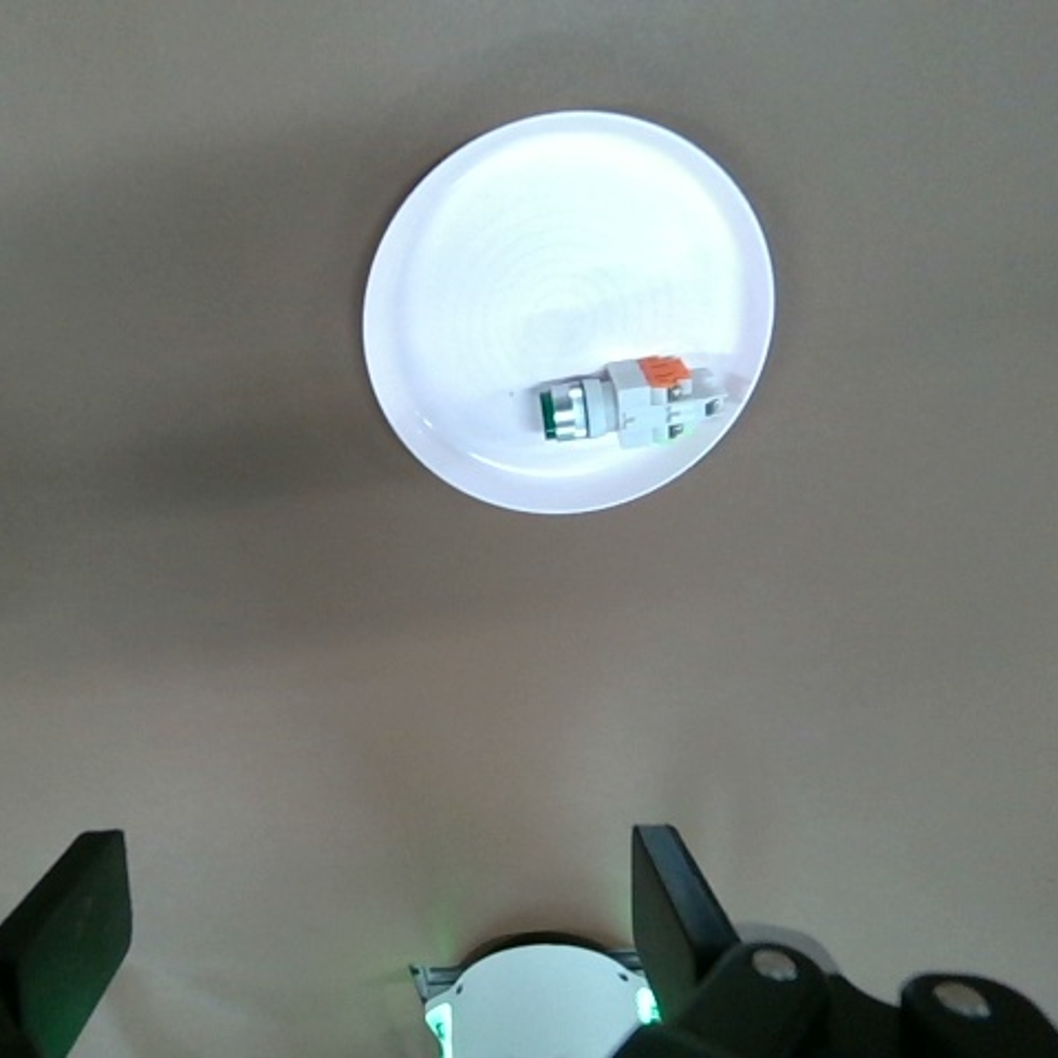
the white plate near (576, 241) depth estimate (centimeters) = 38
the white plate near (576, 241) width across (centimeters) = 18
